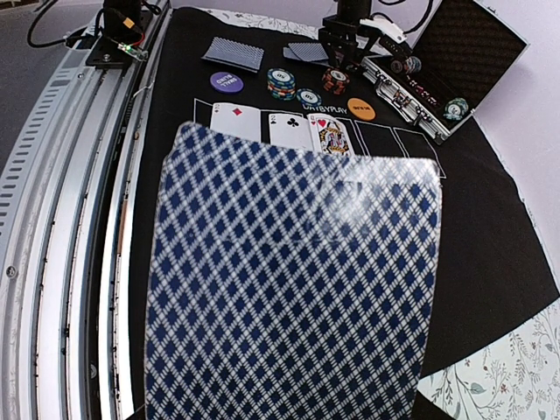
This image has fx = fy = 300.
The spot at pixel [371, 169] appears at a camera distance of 0.061 m.
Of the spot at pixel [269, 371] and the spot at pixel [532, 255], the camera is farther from the spot at pixel [532, 255].
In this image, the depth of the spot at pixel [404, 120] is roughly 0.470 m.
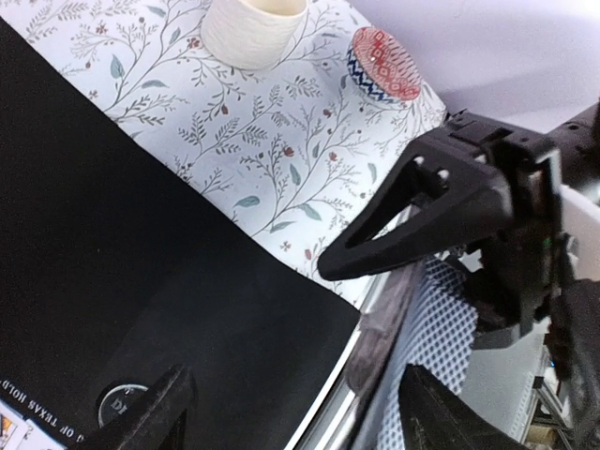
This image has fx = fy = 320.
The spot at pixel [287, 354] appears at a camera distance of 0.274 m.
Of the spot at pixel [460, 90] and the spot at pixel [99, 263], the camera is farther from the spot at pixel [460, 90].
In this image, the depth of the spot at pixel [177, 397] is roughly 0.078 m.
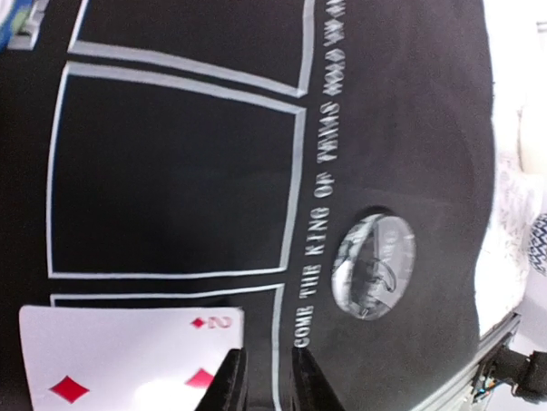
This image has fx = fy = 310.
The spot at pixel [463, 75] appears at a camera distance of 0.216 m.
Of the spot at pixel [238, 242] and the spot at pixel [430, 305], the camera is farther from the spot at pixel [430, 305].
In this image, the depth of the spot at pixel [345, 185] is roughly 0.148 m.
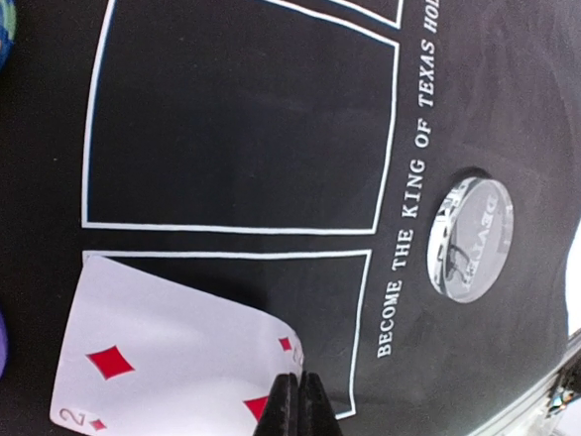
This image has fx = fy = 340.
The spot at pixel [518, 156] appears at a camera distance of 0.156 m.
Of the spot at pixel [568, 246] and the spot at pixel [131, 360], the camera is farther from the spot at pixel [568, 246].
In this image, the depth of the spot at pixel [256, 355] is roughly 0.096 m.
